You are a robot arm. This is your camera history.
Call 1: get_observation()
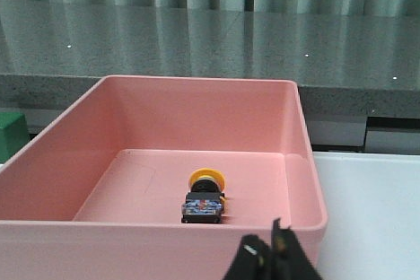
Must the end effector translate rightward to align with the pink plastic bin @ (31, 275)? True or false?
false
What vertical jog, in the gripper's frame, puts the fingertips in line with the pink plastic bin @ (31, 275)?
11.1 centimeters down
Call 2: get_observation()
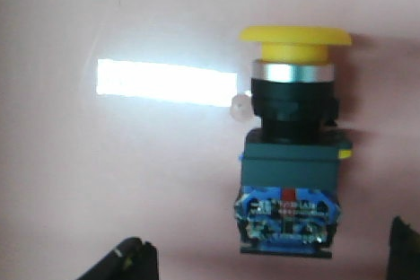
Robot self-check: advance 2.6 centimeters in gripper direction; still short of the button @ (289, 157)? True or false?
true
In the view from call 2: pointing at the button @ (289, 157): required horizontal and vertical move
0.6 centimeters right, 1.5 centimeters up
